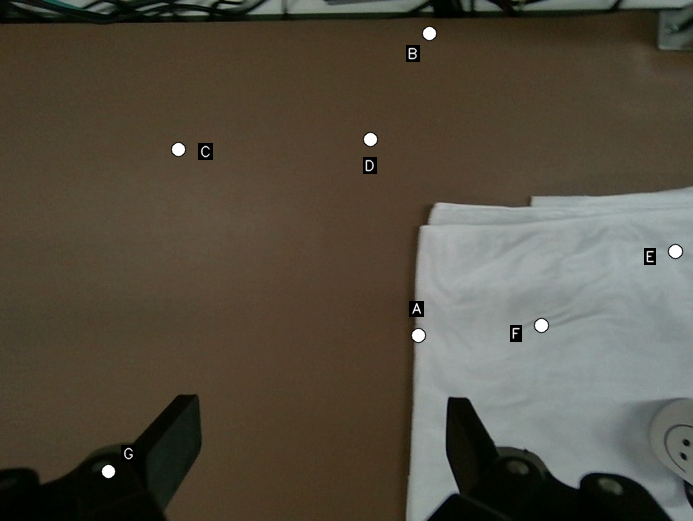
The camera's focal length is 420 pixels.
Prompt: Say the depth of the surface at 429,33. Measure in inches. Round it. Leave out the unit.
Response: 19

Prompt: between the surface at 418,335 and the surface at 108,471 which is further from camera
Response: surface at 418,335

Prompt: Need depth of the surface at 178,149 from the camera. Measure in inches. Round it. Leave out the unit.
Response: 19

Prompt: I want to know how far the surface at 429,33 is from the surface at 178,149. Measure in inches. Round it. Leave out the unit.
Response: 13

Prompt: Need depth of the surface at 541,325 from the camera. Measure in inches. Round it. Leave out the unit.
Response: 19

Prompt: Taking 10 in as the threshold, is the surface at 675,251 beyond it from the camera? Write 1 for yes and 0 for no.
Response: 1

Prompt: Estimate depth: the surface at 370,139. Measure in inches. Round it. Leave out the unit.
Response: 19

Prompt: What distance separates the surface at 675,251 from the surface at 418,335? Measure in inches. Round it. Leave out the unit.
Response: 12

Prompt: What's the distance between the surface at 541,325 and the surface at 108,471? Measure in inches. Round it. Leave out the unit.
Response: 19

